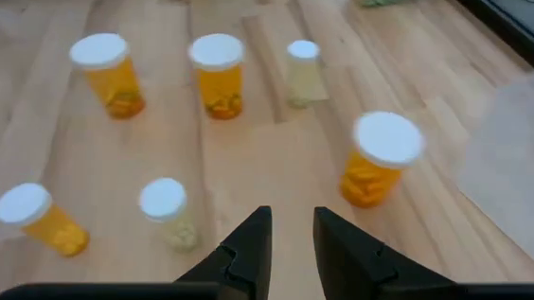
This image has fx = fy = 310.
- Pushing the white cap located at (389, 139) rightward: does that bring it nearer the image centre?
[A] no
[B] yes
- [A] no
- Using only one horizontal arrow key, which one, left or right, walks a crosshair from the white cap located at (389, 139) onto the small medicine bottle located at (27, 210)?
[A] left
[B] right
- [A] left
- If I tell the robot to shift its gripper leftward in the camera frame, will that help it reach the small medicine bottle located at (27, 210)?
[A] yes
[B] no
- [A] yes
